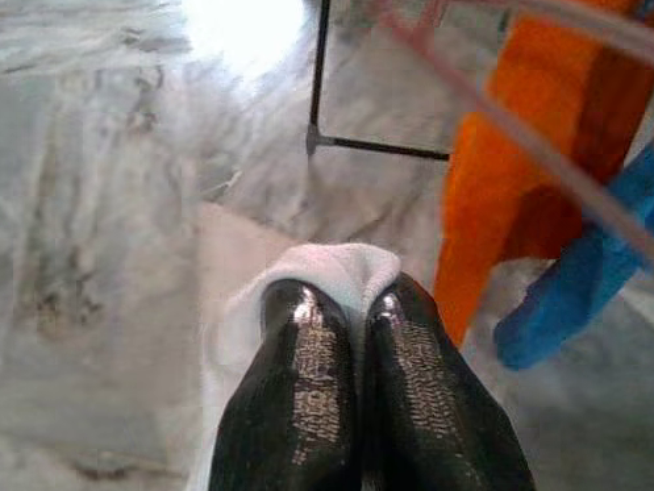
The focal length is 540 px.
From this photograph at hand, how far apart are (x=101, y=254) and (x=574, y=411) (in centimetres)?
82.5

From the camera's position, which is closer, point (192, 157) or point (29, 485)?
point (29, 485)

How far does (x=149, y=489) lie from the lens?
27.62 inches

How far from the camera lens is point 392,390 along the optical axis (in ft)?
0.215

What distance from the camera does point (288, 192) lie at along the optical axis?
104.2cm

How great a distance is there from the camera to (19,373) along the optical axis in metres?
0.779

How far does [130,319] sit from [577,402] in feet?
2.400

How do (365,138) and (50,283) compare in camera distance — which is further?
(365,138)

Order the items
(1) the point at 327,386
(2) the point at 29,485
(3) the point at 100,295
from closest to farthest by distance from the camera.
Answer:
1. (1) the point at 327,386
2. (2) the point at 29,485
3. (3) the point at 100,295

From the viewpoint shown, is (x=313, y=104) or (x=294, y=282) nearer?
(x=294, y=282)

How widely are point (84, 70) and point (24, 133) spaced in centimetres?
23.1

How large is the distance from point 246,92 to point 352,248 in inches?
46.87

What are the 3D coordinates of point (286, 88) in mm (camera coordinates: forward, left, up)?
(1245, 94, 363)

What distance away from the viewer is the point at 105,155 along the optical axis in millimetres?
1049

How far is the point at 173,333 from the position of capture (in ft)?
2.750

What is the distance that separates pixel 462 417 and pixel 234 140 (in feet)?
3.622

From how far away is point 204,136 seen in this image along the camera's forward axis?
3.661 feet

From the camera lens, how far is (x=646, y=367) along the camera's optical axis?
91.3 centimetres

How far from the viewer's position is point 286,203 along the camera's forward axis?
3.362 ft

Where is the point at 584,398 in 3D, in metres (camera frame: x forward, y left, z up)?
(0.872, -0.421, -0.249)

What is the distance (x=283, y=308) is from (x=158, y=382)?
2.551ft

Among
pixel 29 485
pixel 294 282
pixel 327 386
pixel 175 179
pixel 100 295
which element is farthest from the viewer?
pixel 175 179

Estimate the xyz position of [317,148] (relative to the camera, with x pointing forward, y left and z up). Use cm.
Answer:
(113.1, 1.9, 20.5)
